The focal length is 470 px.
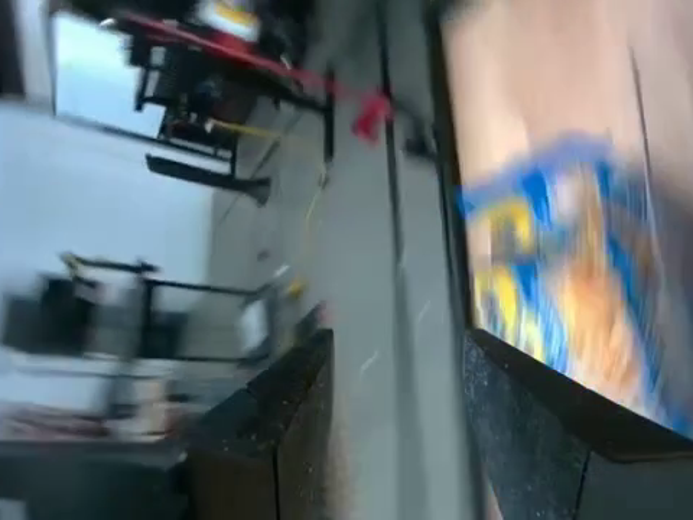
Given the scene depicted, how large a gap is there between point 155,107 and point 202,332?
216.8cm

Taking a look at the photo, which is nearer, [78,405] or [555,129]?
[555,129]

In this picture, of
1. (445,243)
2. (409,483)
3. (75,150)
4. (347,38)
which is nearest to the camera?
(445,243)

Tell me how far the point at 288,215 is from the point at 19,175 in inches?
87.83

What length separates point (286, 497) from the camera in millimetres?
63

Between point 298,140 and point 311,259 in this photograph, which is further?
point 298,140

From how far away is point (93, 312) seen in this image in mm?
3037

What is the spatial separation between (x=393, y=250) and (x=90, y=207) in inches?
118.02

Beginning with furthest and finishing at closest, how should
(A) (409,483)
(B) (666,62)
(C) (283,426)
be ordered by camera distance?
(A) (409,483) > (B) (666,62) > (C) (283,426)

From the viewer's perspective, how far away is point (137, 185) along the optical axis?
13.779 ft

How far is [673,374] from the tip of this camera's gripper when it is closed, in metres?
0.215

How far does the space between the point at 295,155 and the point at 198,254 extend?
1.498 metres

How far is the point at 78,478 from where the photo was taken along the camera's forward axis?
1.41 inches

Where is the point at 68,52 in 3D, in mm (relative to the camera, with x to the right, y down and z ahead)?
(-2153, -1605, 3635)

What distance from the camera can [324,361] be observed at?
8.7 centimetres

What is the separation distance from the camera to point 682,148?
341 millimetres

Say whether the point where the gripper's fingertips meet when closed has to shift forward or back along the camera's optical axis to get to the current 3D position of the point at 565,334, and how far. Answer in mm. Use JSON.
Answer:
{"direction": "forward", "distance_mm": 175}

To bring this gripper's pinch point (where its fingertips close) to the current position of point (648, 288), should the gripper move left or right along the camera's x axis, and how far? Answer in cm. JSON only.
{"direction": "right", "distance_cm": 16.1}

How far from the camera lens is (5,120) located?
3816 mm

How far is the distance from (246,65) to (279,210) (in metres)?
1.546

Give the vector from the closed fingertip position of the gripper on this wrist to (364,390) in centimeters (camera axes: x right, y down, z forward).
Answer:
(7.5, 60.5, 211.9)

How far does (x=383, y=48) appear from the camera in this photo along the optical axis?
2575mm

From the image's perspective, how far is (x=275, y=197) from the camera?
3806 millimetres

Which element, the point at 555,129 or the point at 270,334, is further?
the point at 270,334

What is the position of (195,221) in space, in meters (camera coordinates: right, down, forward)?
(-1.424, -0.361, 4.439)

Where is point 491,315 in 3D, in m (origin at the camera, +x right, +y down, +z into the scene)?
(0.105, 0.040, 0.336)

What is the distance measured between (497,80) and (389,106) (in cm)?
195.6
